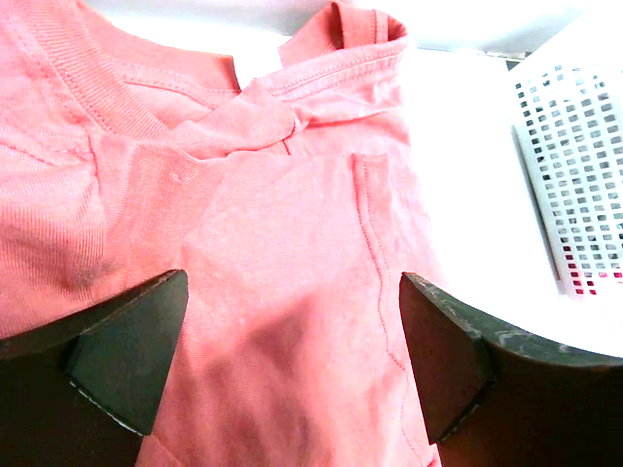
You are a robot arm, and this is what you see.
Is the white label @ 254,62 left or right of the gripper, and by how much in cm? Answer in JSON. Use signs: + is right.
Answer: {"right_cm": -2.2}
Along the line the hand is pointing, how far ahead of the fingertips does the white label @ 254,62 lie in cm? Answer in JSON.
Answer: {"answer_cm": 9.8}
